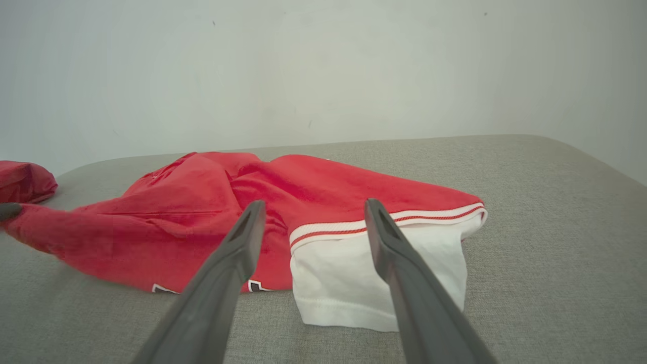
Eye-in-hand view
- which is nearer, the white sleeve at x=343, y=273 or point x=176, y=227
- the white sleeve at x=343, y=273
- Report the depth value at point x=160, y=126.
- 0.690 m
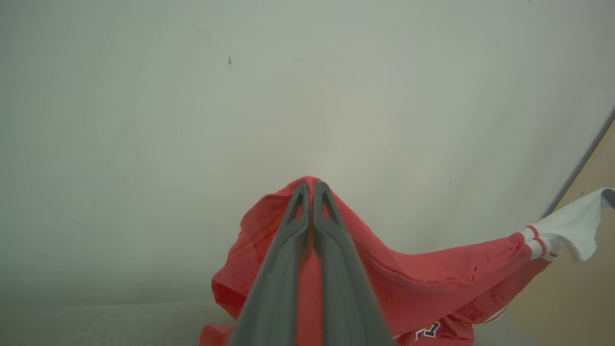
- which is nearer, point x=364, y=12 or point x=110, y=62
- point x=110, y=62
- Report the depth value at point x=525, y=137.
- 0.662 m
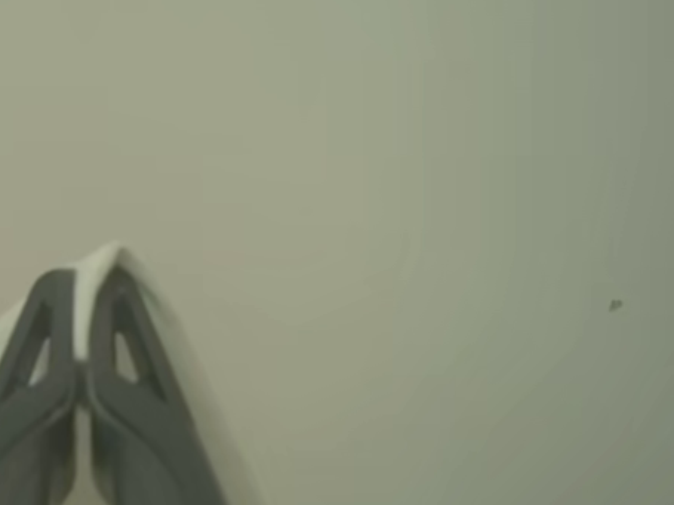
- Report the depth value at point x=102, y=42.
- 0.360 m
